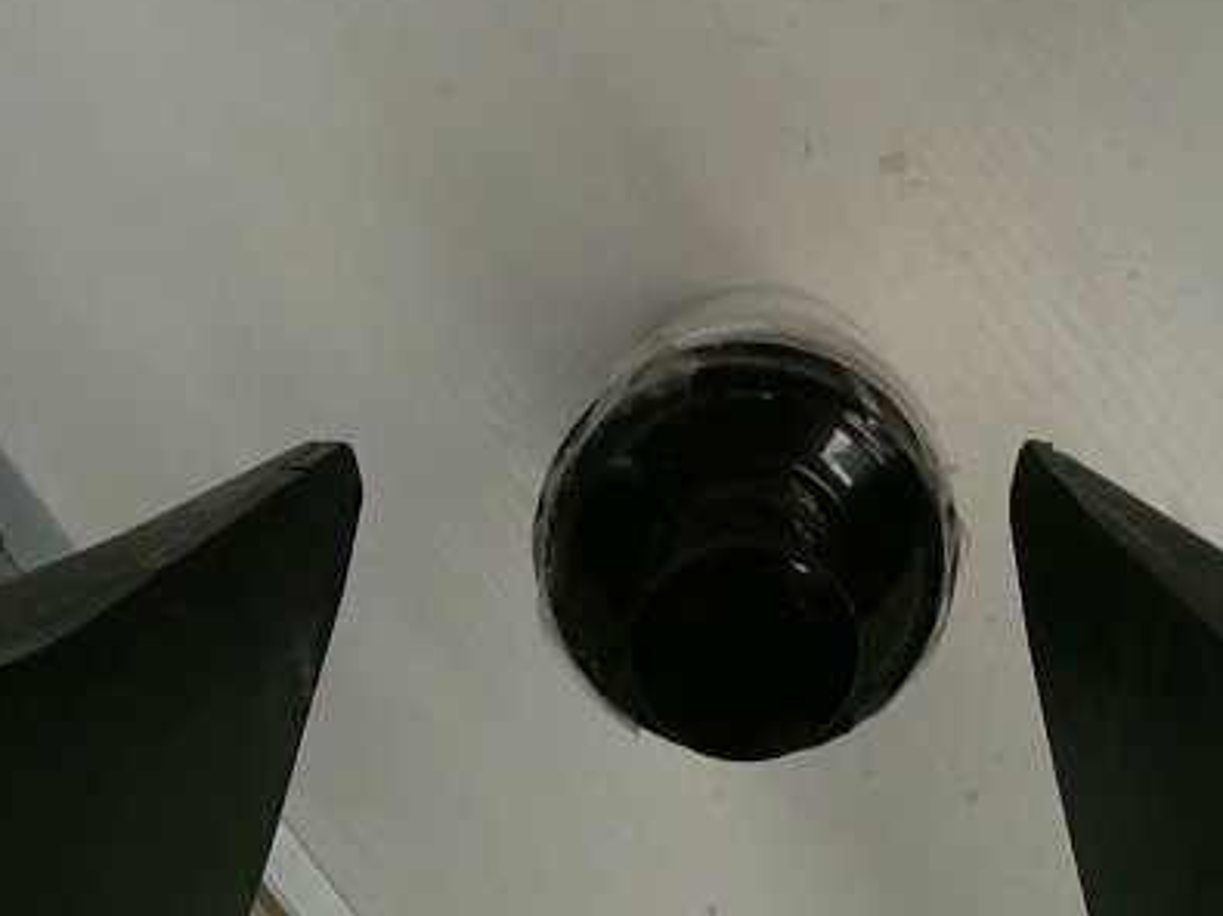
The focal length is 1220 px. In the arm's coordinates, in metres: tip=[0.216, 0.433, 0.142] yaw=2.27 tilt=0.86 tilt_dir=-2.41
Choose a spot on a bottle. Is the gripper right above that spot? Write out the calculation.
Bottle: pixel (747, 540)
Going straight down, the gripper lands at: (680, 478)
Gap right in the picture ~ 0.010 m
Gap up in the picture ~ -0.004 m
Picture right, in the arm's axes = (cos(yaw), sin(yaw)) = (cos(2.27), sin(2.27)) = (-0.644, 0.765)
Picture up, in the arm's axes = (-sin(yaw), cos(yaw)) = (-0.765, -0.644)
Move = gap right * picture right + gap up * picture up = 0.010 * (-0.644, 0.765) + (-0.004) * (-0.765, -0.644) = (-0.003, 0.010) m
Goal = tip + move = (0.216, 0.433) + (-0.003, 0.010) = (0.213, 0.443) m
Length of the move = sqrt((-0.003)**2 + 0.010**2) = 0.010 m
Lined up (within 0.02 m)? 0.010 < 0.02, so yes
